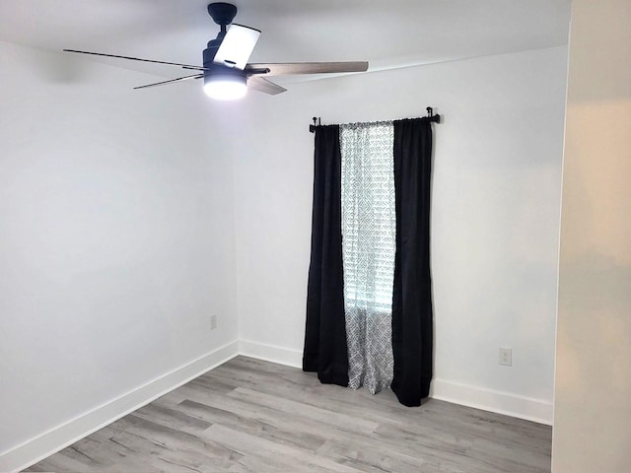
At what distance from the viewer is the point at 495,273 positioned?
3166mm

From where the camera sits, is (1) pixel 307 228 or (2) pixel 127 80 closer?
(2) pixel 127 80

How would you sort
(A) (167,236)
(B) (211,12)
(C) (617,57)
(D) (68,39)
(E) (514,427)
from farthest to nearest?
(A) (167,236) → (E) (514,427) → (D) (68,39) → (B) (211,12) → (C) (617,57)

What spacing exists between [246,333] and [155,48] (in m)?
2.60

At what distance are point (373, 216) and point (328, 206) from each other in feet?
1.18

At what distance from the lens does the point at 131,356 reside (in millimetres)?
3334

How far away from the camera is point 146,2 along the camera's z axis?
200 cm

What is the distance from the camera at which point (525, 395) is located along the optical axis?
3.15 m

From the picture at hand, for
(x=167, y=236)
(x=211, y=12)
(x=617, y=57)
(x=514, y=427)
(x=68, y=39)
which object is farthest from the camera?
(x=167, y=236)

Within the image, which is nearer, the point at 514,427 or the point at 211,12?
the point at 211,12

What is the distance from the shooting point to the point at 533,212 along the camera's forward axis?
3.00m

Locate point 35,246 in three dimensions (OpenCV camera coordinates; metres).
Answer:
(-1.64, 0.06, 2.70)

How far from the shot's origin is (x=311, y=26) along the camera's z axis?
233 cm

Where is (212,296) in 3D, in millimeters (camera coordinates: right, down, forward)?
(-907, 525, 4059)

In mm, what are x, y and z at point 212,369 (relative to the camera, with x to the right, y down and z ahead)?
(-901, 1160, 4031)

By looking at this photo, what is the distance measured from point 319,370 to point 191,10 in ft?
9.02

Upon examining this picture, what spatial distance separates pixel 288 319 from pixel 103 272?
5.33ft

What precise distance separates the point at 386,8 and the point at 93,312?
255 cm

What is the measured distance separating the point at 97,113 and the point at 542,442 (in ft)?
11.5

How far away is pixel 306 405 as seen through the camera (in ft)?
11.1

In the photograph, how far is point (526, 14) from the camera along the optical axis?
2.25m

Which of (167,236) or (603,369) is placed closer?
(603,369)

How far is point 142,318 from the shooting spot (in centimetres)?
340
